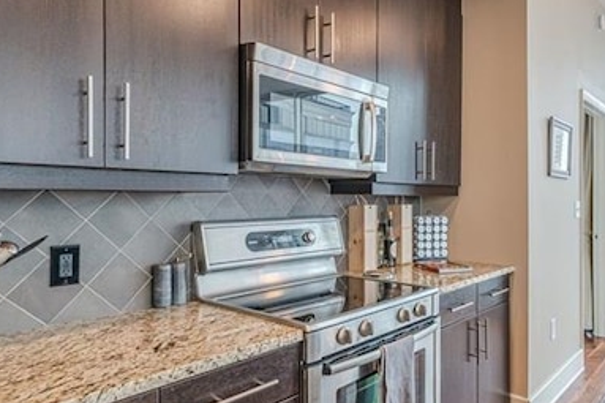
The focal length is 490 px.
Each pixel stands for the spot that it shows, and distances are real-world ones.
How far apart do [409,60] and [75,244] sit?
1.77 m

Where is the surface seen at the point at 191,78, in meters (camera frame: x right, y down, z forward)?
(-0.34, -0.39, 1.59)

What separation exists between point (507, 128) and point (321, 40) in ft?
4.35

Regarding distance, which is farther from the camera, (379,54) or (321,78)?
(379,54)

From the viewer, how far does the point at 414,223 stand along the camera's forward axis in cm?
284

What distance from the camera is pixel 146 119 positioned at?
4.86 feet

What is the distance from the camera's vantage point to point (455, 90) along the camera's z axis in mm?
2872

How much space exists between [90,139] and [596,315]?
4.53 metres

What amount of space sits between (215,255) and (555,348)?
7.69ft

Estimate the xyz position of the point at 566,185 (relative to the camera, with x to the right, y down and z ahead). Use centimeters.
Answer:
(182, -11, 317)

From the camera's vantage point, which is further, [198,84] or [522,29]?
[522,29]

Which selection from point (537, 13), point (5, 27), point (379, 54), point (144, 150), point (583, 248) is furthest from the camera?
point (583, 248)

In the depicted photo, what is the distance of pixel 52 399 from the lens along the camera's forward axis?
1.03 m

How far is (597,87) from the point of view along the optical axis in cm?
387

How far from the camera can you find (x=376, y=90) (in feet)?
7.27

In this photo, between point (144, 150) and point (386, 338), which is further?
point (386, 338)

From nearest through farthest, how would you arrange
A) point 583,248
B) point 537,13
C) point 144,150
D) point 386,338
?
point 144,150
point 386,338
point 537,13
point 583,248

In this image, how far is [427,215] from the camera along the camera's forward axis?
2.98 m

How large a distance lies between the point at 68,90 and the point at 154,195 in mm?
586

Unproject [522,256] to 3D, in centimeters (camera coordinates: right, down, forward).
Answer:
(125, 31, 264)

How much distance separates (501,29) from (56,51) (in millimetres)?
2365

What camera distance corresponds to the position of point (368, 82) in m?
2.17

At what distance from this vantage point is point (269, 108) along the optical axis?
176 centimetres
